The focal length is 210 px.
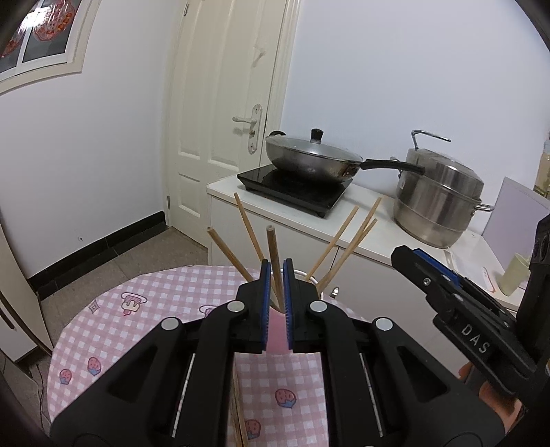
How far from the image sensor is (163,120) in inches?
50.86

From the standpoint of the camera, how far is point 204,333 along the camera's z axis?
62 mm

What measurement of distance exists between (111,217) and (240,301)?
64.41 inches

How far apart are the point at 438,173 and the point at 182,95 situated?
1.436 m

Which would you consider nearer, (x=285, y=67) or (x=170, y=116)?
(x=285, y=67)

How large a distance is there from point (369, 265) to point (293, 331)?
1.392 ft

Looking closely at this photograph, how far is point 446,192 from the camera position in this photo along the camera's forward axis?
0.415 meters

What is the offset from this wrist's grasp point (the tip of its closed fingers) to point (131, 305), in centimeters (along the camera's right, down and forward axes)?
(-24.7, 12.3, 14.1)

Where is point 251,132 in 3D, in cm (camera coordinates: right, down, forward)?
(-12.8, -40.0, 100.8)

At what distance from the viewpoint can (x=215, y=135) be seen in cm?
113.4

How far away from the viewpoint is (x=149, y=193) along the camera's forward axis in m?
1.467

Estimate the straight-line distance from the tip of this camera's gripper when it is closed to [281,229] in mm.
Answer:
383

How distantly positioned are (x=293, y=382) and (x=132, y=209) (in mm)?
1627

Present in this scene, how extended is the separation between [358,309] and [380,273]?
5.13 inches

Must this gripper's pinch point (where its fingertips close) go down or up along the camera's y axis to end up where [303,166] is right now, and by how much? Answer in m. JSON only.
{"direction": "up", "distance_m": 0.157}

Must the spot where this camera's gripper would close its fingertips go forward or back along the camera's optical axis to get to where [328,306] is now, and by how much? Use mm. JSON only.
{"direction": "back", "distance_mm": 53}

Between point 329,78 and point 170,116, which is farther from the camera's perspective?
point 170,116

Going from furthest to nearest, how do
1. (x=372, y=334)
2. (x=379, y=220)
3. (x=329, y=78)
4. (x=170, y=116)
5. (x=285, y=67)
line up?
(x=170, y=116) → (x=285, y=67) → (x=329, y=78) → (x=379, y=220) → (x=372, y=334)

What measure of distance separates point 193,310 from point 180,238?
1.397 meters

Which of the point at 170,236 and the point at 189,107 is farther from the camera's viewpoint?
the point at 170,236

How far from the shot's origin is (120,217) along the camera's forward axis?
1.278m

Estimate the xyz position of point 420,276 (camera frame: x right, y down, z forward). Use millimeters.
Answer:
(99, 44, 118)

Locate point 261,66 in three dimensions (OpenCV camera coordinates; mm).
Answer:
(-78, -709, 860)

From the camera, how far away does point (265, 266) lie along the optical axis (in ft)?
0.370

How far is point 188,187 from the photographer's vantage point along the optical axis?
4.581 ft

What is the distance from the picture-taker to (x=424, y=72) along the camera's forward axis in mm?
547

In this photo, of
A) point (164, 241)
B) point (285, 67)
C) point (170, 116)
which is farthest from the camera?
point (164, 241)
